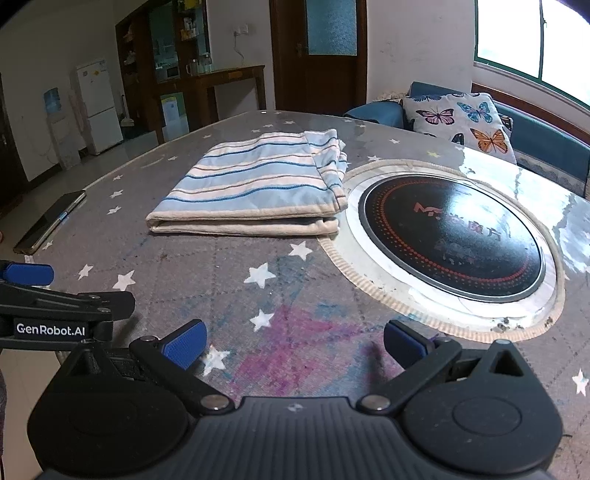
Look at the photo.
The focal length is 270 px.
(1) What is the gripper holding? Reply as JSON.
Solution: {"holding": null}
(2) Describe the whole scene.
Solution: A robot gripper faces a table with a star-patterned grey cover, on which sit a folded striped cloth and a round black cooktop. Behind it are a blue seat with a butterfly-print cushion, a wooden door and a window. A white fridge and wooden shelving stand at the back left.
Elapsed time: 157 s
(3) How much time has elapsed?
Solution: 157 seconds have elapsed.
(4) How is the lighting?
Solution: The room is lit by daylight from a window at the upper right, which leaves bright glare on the table's right side.
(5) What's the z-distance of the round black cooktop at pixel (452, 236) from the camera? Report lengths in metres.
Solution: 0.25 metres
